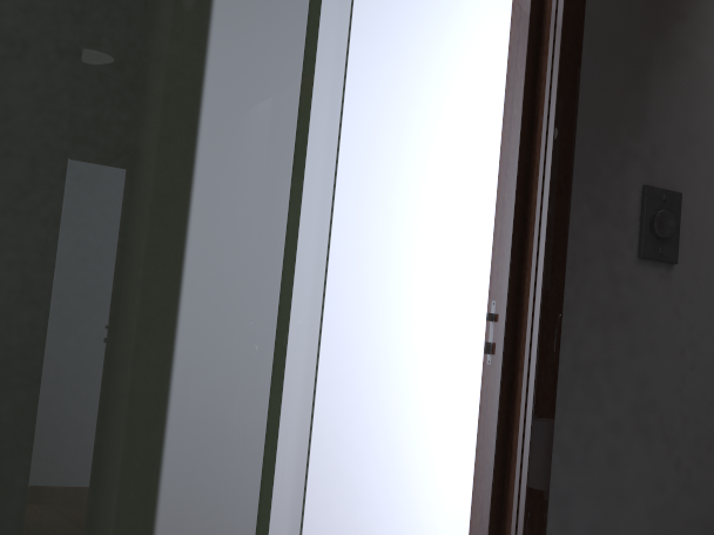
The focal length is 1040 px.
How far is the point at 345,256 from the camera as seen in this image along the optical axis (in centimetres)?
369

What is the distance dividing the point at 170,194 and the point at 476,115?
3.05 metres

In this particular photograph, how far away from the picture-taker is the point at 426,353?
3.82 metres

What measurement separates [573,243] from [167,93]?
1.31 m

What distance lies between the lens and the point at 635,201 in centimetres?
225

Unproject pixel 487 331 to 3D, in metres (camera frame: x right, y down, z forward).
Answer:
(0.28, 0.14, 2.25)

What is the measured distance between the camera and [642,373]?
224 centimetres

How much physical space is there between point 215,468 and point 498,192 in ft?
4.53

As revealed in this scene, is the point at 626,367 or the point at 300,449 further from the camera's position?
the point at 626,367

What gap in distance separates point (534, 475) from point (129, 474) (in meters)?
1.26

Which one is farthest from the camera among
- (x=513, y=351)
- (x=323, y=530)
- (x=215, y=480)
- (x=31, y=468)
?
(x=323, y=530)

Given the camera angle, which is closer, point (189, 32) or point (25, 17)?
point (25, 17)

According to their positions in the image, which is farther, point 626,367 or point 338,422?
point 338,422

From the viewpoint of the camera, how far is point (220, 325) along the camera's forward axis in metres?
1.04

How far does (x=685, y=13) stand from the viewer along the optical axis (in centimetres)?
235

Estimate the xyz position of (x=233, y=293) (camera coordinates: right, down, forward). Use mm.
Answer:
(-123, 27, 1051)

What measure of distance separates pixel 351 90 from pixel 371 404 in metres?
1.12

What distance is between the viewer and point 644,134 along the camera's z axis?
2275 mm

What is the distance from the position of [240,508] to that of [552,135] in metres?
1.34

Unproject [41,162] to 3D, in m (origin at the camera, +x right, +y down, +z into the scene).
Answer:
(-0.29, -0.10, 0.98)

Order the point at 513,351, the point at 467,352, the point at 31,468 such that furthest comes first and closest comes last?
the point at 467,352 → the point at 513,351 → the point at 31,468

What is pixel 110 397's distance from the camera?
992mm

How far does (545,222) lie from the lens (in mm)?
2146
